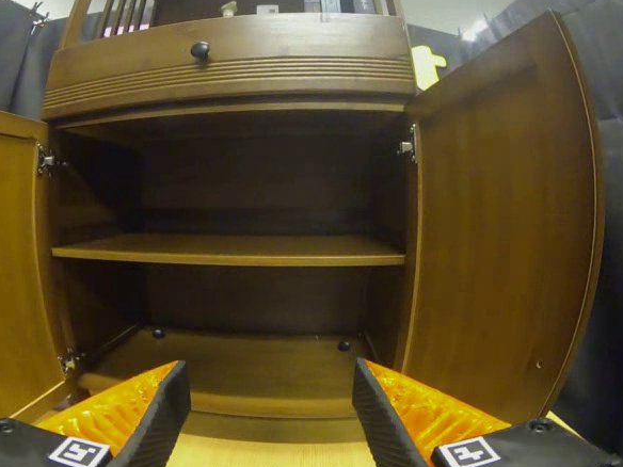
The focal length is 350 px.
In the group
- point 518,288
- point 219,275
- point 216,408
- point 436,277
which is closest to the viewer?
point 518,288

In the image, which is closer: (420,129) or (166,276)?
(420,129)

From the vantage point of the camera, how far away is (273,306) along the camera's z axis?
2.682ft

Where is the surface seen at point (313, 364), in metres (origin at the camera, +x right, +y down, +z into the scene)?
(0.009, 0.306, 0.665)

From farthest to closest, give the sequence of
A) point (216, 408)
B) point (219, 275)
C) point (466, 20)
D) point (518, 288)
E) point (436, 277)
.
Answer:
point (466, 20) → point (219, 275) → point (216, 408) → point (436, 277) → point (518, 288)

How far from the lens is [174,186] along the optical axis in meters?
0.733

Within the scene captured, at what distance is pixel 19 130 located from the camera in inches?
12.84

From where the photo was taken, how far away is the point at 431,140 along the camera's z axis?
0.373 metres

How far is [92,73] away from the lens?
386 millimetres

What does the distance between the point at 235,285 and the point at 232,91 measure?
0.540 meters

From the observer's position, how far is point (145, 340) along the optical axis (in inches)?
26.90

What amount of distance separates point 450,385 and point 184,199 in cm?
66.9

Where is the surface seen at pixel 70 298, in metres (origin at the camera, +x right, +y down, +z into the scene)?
(-0.397, 0.128, 0.463)

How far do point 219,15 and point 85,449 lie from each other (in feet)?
3.310

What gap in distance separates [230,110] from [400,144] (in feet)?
0.798

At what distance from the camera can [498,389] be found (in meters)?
0.225

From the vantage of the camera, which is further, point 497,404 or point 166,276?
point 166,276

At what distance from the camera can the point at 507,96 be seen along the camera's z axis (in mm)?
214

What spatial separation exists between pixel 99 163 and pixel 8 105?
0.728m

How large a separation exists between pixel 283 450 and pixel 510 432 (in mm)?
551

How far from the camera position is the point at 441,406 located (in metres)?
0.100

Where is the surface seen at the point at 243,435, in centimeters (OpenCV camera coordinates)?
(-11.0, 41.7, 51.5)

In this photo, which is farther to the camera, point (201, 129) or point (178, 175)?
point (178, 175)
